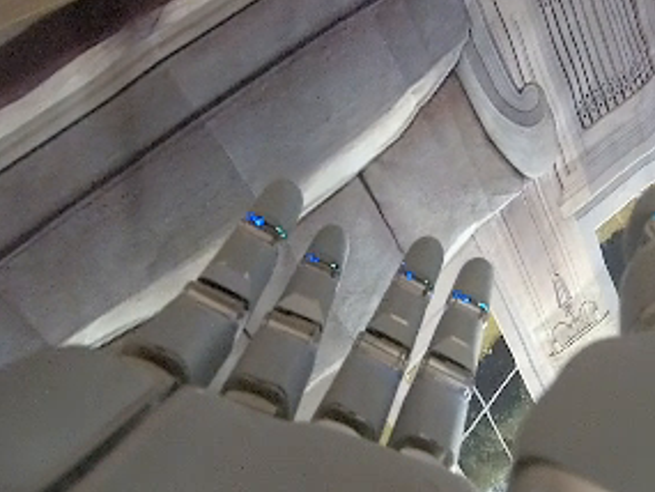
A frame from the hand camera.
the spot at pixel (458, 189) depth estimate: 60.6cm
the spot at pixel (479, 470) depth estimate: 64.1cm
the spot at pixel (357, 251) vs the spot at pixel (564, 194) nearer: the spot at pixel (357, 251)
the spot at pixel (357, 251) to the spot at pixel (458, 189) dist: 15.4cm
